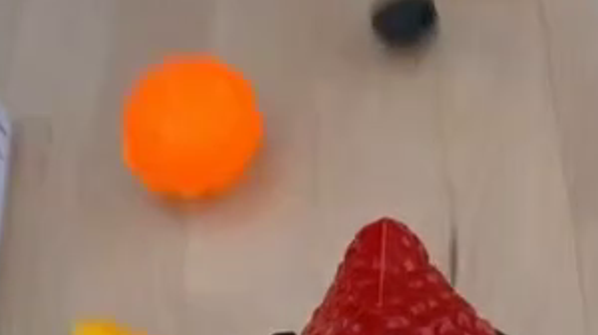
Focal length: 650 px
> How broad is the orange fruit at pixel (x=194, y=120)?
0.049 meters.
